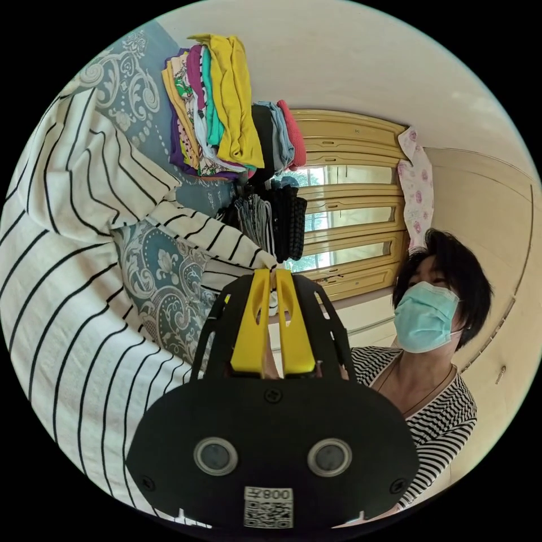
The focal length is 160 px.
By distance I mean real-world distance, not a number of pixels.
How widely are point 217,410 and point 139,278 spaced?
0.310m

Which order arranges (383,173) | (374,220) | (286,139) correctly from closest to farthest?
(286,139)
(383,173)
(374,220)

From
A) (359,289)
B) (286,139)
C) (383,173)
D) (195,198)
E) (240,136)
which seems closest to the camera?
(240,136)

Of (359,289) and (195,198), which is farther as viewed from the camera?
(359,289)

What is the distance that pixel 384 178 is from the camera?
66.51 inches

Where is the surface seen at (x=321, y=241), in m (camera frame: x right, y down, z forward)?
(0.681, -0.496, 2.158)

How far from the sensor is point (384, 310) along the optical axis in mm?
2801

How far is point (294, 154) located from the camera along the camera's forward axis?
1.001m

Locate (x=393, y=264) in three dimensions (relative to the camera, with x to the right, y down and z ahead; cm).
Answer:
(224.6, -23.3, 247.1)

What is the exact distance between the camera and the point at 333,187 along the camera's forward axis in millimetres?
1754

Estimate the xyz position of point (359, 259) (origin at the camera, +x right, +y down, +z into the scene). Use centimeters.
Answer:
(141.0, -27.8, 237.5)

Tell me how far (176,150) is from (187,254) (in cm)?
34.6

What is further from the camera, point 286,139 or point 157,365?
point 286,139

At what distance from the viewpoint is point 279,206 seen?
1216 mm

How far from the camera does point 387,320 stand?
2870 mm

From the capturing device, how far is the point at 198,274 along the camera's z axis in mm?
502

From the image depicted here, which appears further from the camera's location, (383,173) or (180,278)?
(383,173)

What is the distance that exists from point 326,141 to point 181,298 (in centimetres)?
212.2

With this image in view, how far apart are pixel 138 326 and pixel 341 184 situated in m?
2.281

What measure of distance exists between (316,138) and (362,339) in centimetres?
370.1

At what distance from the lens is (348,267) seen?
2.400 metres

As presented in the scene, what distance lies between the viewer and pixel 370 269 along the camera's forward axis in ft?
8.092

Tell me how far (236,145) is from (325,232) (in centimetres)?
195.7
